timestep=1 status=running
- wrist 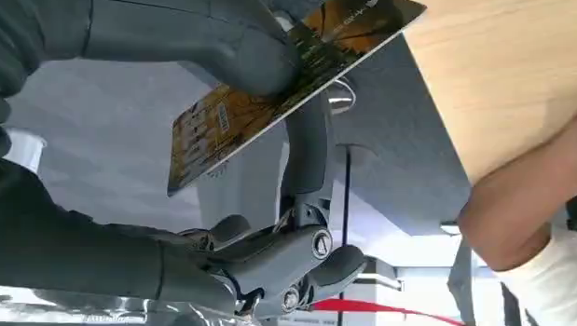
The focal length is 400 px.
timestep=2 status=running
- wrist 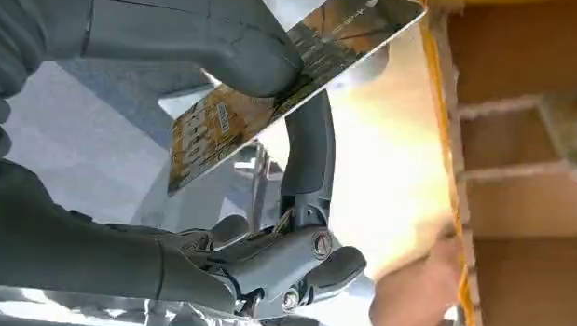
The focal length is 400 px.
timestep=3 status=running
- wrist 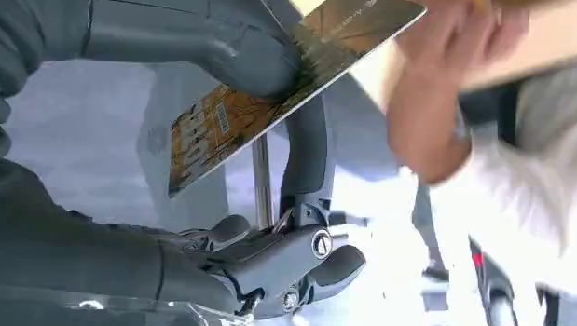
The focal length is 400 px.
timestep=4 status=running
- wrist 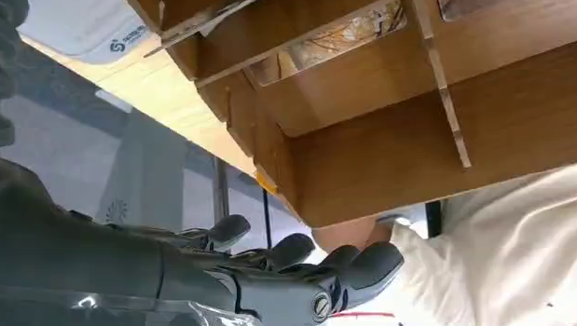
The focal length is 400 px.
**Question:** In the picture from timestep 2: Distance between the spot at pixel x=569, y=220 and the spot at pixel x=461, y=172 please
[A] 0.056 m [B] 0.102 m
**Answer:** [B]

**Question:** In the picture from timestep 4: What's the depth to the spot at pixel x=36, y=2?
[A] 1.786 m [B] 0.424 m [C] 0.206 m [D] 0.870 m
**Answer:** [C]

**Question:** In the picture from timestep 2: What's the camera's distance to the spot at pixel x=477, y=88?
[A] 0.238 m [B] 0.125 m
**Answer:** [B]

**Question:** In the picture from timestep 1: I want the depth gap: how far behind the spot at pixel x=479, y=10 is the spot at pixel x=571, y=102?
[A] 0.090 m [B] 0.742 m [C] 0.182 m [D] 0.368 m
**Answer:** [A]

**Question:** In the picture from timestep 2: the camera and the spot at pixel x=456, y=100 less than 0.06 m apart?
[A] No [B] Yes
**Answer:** [A]

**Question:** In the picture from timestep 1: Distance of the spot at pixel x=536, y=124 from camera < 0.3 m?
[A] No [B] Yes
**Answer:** [A]

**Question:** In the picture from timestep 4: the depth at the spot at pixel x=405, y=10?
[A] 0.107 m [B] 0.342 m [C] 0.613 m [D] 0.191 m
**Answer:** [D]

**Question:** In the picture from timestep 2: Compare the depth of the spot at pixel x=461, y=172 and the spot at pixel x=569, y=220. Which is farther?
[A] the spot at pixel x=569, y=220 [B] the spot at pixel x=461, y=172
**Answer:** [A]

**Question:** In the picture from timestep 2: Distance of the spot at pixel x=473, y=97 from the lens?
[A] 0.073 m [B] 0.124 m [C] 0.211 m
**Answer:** [B]

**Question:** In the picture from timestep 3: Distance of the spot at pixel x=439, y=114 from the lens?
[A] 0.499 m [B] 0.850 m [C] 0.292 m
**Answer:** [A]

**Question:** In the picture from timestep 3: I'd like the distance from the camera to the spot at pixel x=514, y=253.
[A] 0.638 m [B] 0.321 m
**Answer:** [A]

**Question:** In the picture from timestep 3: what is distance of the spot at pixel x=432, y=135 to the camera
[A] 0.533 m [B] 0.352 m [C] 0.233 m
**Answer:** [A]

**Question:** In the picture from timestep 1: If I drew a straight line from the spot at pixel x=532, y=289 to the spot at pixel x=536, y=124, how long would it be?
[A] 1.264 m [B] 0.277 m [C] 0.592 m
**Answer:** [B]

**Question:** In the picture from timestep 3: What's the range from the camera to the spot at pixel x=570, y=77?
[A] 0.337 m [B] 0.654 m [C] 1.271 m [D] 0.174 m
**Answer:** [B]

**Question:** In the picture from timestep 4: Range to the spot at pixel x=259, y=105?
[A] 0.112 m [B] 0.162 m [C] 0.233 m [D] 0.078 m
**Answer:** [C]

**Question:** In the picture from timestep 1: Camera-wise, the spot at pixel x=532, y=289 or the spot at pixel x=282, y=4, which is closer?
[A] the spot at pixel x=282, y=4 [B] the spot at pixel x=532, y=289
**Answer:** [B]

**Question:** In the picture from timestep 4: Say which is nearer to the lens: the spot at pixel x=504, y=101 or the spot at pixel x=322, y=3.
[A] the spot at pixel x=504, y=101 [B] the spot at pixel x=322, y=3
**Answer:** [B]

